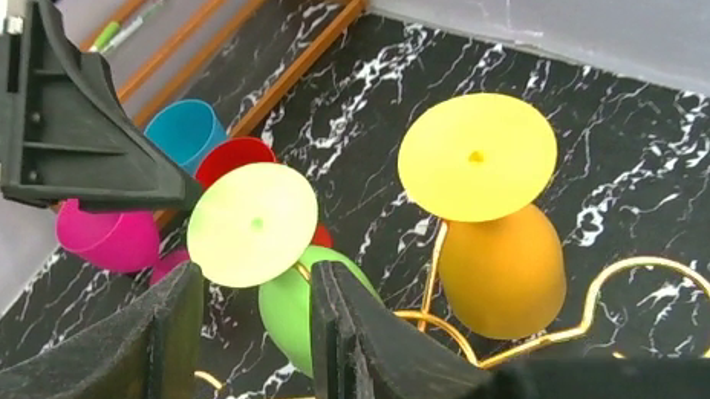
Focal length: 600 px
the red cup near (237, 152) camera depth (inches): 22.3
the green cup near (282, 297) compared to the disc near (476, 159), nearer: disc
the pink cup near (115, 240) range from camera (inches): 22.4
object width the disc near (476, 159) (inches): 2.9
